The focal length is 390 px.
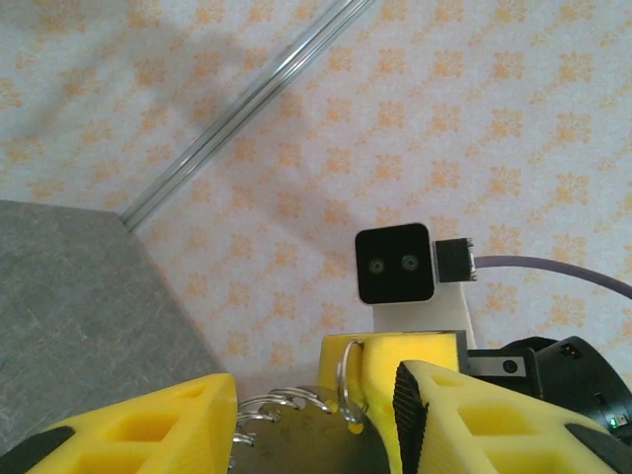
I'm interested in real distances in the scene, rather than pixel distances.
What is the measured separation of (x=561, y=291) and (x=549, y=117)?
275 millimetres

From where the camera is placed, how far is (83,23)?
442mm

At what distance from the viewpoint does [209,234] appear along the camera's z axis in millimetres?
776

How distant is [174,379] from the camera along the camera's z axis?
1.966 ft

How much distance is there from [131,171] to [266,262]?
0.299 m

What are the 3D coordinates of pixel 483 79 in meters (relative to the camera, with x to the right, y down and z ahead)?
(0.285, -0.262, 0.637)

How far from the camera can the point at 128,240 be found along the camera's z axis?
0.752 metres

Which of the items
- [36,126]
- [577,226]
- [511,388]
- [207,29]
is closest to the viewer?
[511,388]

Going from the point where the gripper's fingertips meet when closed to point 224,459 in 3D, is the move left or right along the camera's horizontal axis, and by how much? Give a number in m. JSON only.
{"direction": "left", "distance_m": 0.020}

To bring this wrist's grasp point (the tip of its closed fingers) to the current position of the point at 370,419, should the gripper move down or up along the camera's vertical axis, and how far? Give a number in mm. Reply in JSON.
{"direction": "down", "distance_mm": 19}

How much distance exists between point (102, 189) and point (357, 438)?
72.1 cm

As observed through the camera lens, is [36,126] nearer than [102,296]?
Yes

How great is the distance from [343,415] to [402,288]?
0.333 feet

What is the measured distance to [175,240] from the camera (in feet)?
2.620

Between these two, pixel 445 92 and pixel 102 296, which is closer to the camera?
pixel 102 296

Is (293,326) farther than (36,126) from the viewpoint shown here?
Yes

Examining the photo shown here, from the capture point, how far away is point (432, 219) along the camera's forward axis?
656mm

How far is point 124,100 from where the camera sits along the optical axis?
0.568 m

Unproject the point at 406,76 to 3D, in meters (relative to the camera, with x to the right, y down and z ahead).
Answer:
(0.166, -0.282, 0.674)

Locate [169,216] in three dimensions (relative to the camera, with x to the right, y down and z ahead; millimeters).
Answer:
(-294, -44, 804)

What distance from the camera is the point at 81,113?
539 mm

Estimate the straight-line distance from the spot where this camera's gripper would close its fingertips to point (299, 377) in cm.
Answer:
65.8

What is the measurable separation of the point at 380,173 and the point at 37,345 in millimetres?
557

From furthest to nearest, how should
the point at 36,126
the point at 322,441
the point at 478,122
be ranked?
the point at 478,122, the point at 36,126, the point at 322,441

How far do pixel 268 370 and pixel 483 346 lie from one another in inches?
15.07

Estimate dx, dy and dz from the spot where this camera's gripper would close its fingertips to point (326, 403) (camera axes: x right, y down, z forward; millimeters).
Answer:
(3, 14, 19)

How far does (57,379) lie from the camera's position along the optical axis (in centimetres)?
45.2
